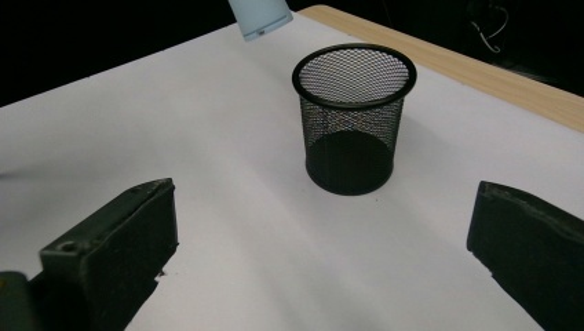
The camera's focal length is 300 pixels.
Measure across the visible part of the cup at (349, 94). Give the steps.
Physical size ≈ 12.8 cm
Opposite edges: (324, 189), (363, 42)
Apparent size = √((363 − 324)² + (189 − 42)²) = 152 px
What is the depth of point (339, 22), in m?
0.56
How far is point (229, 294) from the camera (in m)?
0.22
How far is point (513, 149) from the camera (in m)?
0.28
